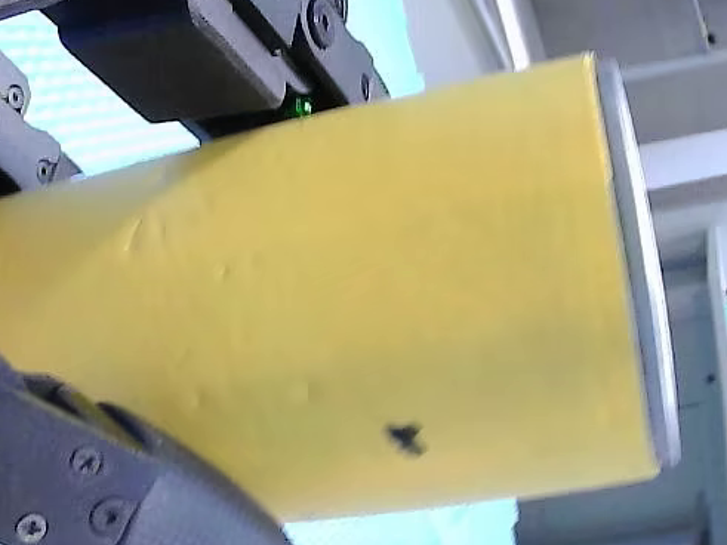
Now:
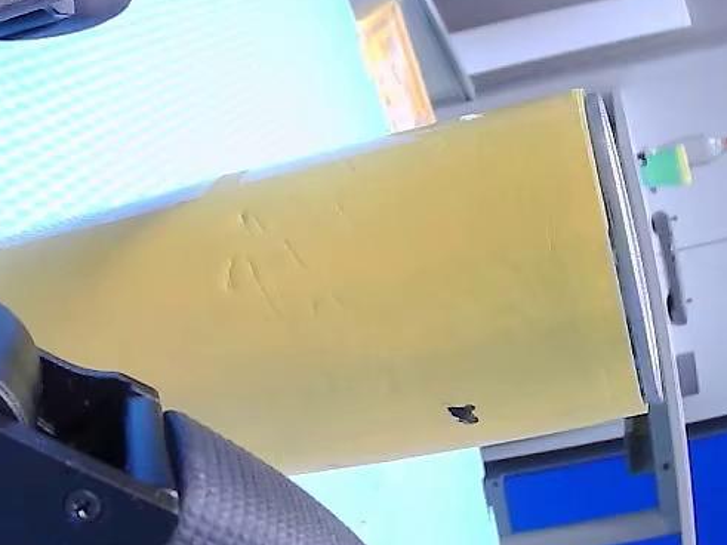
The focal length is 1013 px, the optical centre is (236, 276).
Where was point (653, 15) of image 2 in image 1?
out of view
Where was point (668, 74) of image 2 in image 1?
out of view
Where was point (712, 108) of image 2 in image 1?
out of view
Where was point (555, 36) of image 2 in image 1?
[655, 168]
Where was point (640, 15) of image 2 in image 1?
out of view
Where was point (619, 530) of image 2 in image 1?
out of view
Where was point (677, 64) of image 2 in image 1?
out of view
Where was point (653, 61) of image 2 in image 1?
out of view
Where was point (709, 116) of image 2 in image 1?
out of view
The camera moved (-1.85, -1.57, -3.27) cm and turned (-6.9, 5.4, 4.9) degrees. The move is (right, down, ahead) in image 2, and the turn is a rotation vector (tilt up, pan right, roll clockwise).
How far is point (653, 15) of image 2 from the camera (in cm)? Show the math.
Match in image 1: out of view, so can't triangulate
Depth by eye ≈ 217.3 cm
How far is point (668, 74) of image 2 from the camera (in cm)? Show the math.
Match in image 1: out of view, so can't triangulate
Depth by eye ≈ 217.8 cm
